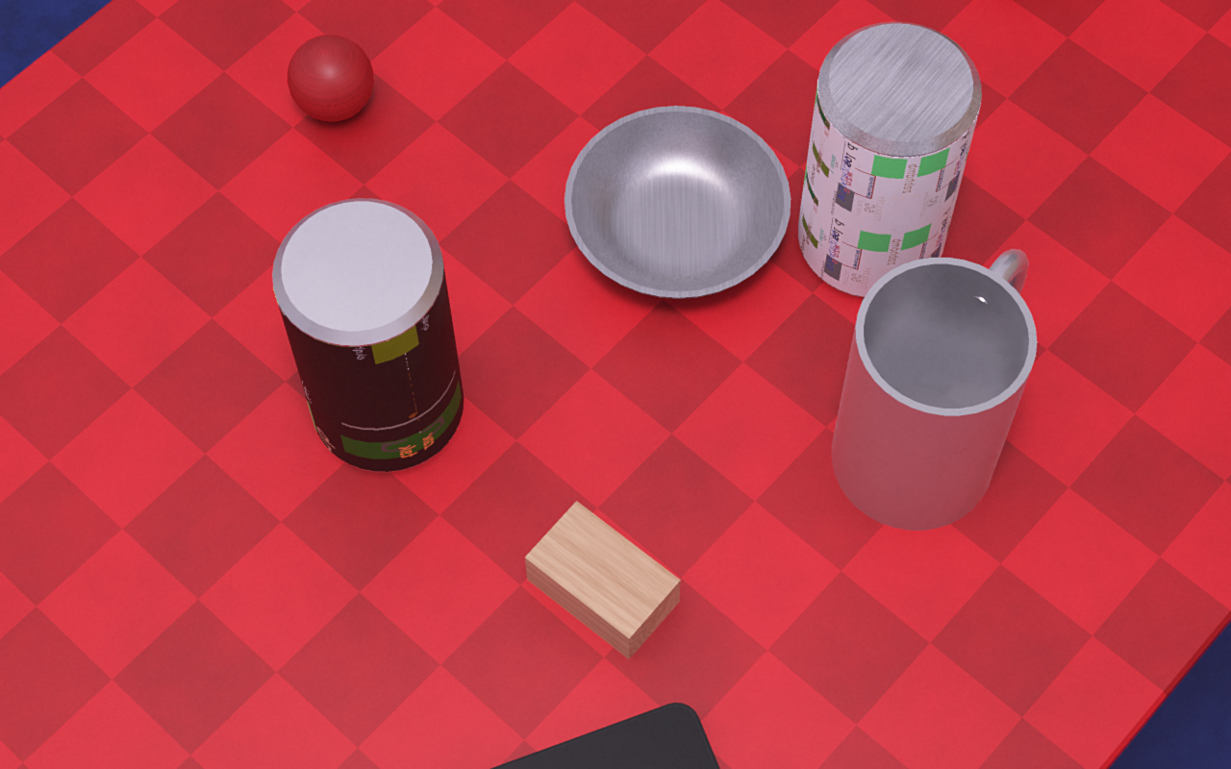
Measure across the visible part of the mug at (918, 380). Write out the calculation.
Real size ~ 6.6 cm
Edge pixels: (848, 366), (1018, 401)
Size in the image = sqrt((1018 - 848)**2 + (401 - 366)**2) = 174 px
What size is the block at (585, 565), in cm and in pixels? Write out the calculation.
Real size ~ 5.8 cm
Edge pixels: (546, 535), (659, 623)
Size in the image = sqrt((659 - 546)**2 + (623 - 535)**2) = 143 px
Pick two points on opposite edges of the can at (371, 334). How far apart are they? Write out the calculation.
Real size ~ 6.4 cm
Edge pixels: (294, 358), (450, 311)
Size in the image = sqrt((450 - 294)**2 + (358 - 311)**2) = 163 px
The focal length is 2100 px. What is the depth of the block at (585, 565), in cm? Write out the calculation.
Depth = focal length * real size / size in the image = 2100 * 5.8 / 143 = 85.2 cm
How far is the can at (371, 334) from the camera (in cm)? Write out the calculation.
Depth = focal length * real size / size in the image = 2100 * 6.4 / 163 = 82.5 cm
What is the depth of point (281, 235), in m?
0.955
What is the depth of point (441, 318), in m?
0.822
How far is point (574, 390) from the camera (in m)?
0.918
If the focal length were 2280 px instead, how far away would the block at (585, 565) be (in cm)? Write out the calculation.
Depth = focal length * real size / size in the image = 2280 * 5.8 / 143 = 92.5 cm
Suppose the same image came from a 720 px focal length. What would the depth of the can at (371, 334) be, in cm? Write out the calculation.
Depth = focal length * real size / size in the image = 720 * 6.4 / 163 = 28.3 cm
